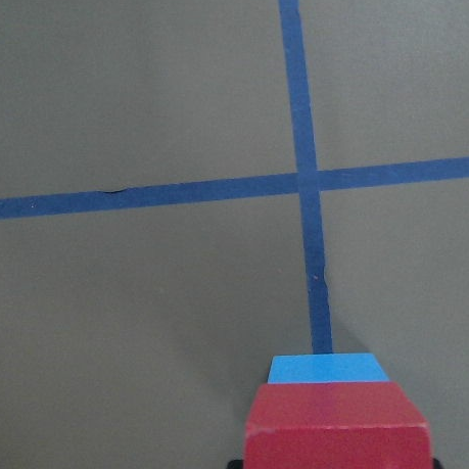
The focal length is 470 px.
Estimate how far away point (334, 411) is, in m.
0.151
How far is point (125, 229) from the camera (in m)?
0.236
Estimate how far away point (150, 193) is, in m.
0.236
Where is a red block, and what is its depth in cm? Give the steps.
Pixel: (336, 425)
Endpoints: (246, 425), (427, 425)
Size in pixels = 427 - 246 = 181 px
Physical size: about 5.4 cm
Depth = focal length * physical size / size in pixels = 470 * 5.4 / 181 = 14.0 cm
